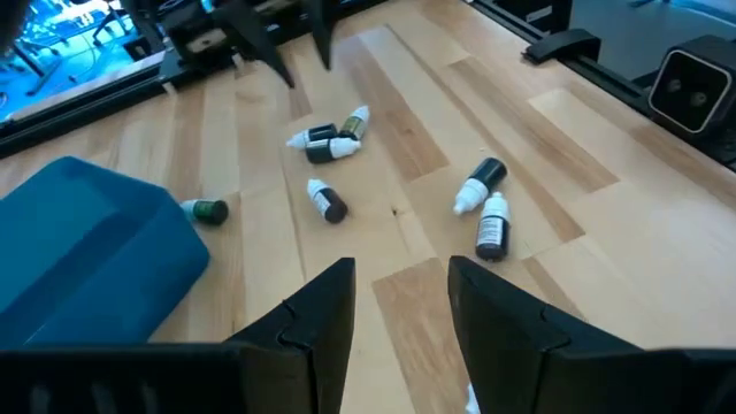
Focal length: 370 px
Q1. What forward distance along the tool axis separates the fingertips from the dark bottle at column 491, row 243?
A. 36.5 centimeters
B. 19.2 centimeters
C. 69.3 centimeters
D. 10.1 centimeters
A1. D

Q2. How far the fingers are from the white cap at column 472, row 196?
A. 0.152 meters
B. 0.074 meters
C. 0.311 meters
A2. A

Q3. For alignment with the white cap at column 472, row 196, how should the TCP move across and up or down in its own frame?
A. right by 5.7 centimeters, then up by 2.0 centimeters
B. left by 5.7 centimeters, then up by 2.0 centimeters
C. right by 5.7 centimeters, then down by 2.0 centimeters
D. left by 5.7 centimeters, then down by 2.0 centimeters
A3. C

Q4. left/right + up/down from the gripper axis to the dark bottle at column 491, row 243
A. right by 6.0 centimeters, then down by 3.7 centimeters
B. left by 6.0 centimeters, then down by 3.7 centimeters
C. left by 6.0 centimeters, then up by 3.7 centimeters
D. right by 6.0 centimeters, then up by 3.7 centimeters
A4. A

